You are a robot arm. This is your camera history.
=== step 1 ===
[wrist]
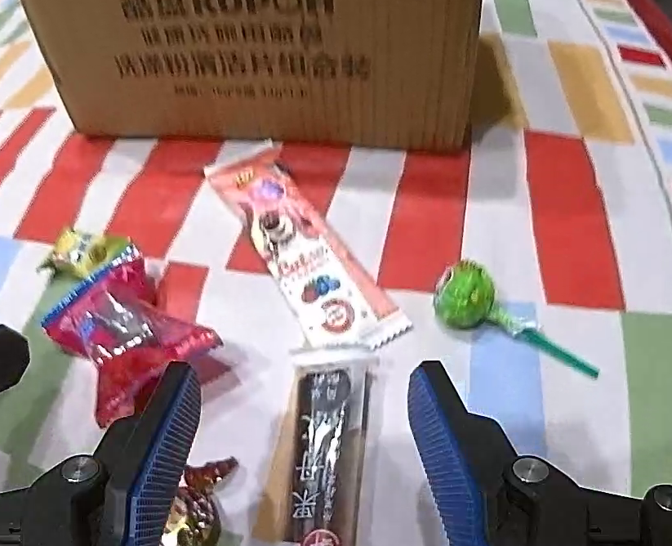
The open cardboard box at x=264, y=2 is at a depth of nineteen centimetres.
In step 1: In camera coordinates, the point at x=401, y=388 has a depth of nineteen centimetres.
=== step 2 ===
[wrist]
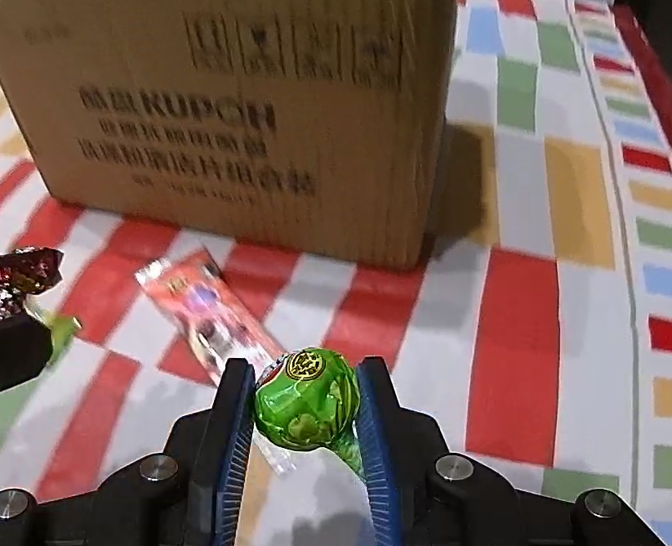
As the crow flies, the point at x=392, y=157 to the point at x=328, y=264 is eight centimetres.
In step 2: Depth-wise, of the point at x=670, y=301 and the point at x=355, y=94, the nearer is the point at x=355, y=94.
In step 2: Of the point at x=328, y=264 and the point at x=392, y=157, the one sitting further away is the point at x=328, y=264.
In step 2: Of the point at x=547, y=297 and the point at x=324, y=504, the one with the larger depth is the point at x=547, y=297.
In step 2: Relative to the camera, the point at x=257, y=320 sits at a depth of twenty-four centimetres.
